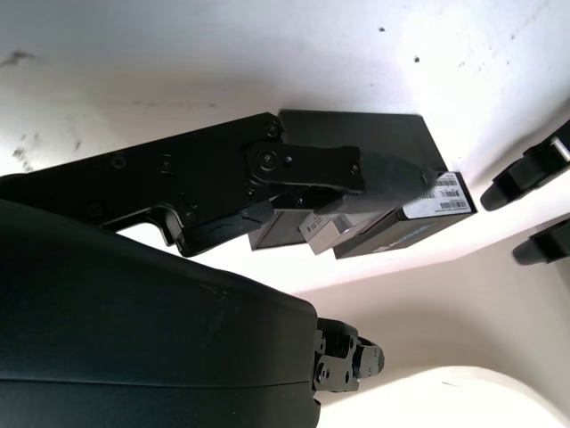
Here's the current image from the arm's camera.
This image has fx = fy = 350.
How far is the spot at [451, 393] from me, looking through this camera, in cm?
Measured from the camera, the spot at [451, 393] is 78.4 cm away.
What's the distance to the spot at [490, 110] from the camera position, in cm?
The depth of the spot at [490, 110] is 21.1 cm.
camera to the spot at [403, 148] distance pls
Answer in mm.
The range from the camera to the spot at [403, 148] is 181 mm.
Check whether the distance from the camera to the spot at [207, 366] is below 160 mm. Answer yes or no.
yes
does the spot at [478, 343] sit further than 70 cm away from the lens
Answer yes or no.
yes
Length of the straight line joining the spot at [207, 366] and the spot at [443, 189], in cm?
A string stretched from the spot at [207, 366] to the spot at [443, 189] would measure 26.3 cm.
